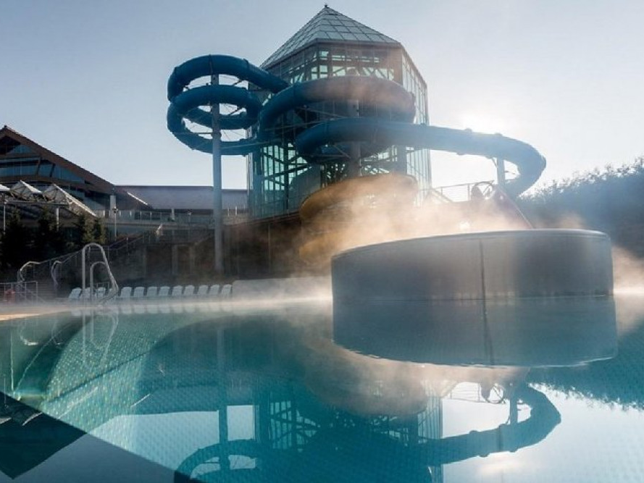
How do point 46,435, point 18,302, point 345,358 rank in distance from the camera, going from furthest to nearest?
point 18,302 > point 345,358 > point 46,435

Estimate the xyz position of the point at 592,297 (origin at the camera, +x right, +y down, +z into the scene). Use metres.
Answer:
(6.11, 1.28, 10.07)

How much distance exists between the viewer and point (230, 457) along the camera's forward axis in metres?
2.39

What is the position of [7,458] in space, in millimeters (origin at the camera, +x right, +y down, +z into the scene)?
(-1733, 1193, 2386)

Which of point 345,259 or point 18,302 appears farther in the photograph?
point 18,302

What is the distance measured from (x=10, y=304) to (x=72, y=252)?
945 cm

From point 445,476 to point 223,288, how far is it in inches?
758

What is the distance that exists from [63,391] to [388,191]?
15940 millimetres

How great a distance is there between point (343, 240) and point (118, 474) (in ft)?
58.7

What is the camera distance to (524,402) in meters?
3.02

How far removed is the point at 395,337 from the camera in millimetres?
6097

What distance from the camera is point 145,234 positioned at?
27308mm

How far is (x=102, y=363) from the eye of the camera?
17.4 feet

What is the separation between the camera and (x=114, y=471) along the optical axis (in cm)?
218

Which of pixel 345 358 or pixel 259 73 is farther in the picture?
pixel 259 73

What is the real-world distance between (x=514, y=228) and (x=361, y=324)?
761 cm

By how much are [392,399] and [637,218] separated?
25899mm

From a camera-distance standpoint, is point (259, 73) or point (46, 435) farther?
point (259, 73)

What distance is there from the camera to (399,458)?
7.41ft

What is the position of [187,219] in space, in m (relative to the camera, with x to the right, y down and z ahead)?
(-10.50, -1.75, 34.04)

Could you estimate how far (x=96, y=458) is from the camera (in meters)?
2.34

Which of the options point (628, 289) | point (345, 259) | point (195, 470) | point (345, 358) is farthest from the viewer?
point (628, 289)

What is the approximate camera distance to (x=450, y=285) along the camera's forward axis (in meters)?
9.94
